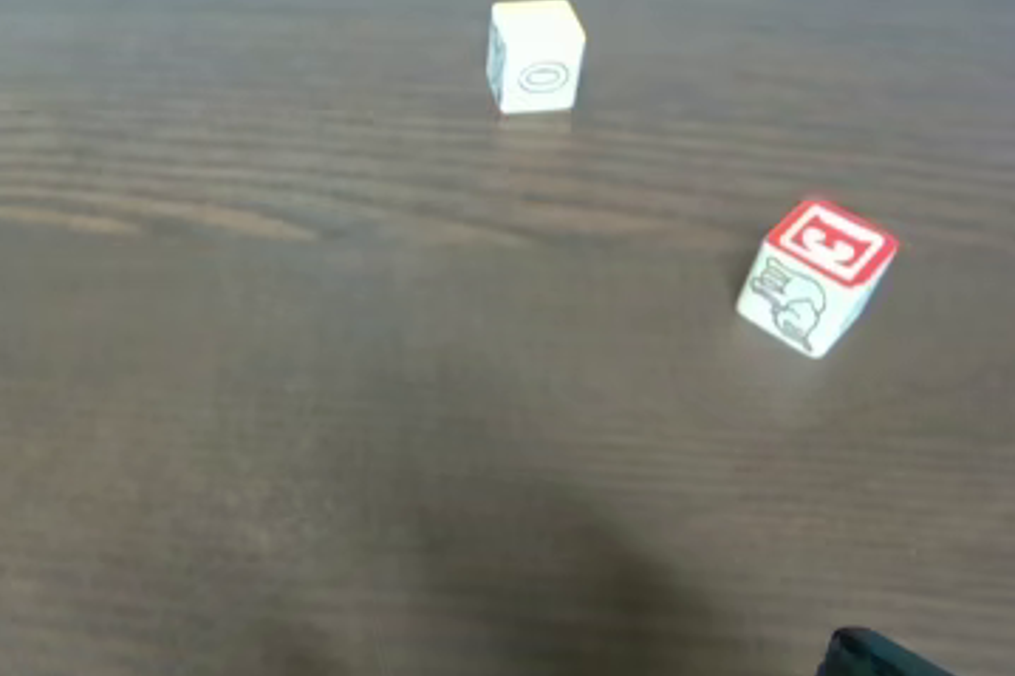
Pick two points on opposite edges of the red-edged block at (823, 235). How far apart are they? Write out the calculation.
Real size: about 2.9 cm
Edges: (788, 216), (879, 267)
Size in the image = sqrt((879 - 788)^2 + (267 - 216)^2) = 104 px
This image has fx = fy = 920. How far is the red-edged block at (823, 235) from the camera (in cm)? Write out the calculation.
Distance = focal length * real size / size in the image = 920 * 2.9 / 104 = 25.7 cm
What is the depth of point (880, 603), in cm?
22.7
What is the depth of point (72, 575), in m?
0.234
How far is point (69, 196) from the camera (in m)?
0.329
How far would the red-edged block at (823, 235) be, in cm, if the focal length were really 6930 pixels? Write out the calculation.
Distance = focal length * real size / size in the image = 6930 * 2.9 / 104 = 193.2 cm
